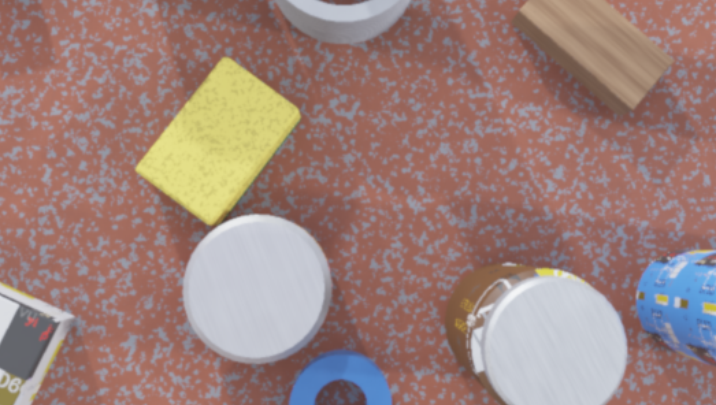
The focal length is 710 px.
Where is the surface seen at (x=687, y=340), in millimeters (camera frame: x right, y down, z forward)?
(182, 76, 387)

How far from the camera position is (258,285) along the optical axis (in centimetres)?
41.2

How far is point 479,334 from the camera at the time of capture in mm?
348

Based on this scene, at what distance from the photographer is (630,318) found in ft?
1.478

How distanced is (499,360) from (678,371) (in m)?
0.186

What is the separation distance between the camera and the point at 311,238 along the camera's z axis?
0.417 metres

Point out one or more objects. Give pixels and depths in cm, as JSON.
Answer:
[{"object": "sponge", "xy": [219, 142], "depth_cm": 42.2}, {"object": "block", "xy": [592, 41], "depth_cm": 43.6}]

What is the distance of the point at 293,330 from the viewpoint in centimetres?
41.1

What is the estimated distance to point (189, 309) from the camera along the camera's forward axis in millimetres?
411

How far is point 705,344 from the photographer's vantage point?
14.45 inches

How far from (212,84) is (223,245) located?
9.6 cm

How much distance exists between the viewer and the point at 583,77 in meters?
0.447

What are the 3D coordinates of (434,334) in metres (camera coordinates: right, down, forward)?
(0.048, 0.083, 0.447)
